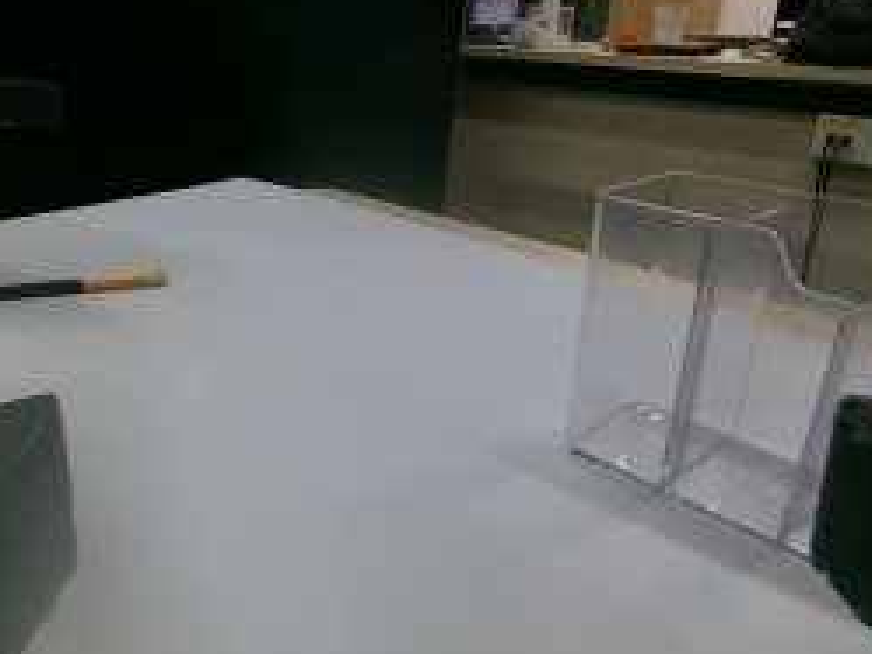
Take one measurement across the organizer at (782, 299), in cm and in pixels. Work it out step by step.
Actual size: about 11.6 cm
Opposite edges: (800, 550), (856, 201)
Apparent size = sqrt((856 - 800)^2 + (550 - 201)^2) = 353 px
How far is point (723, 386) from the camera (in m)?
0.240
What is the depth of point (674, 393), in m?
0.254
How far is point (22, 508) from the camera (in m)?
0.070
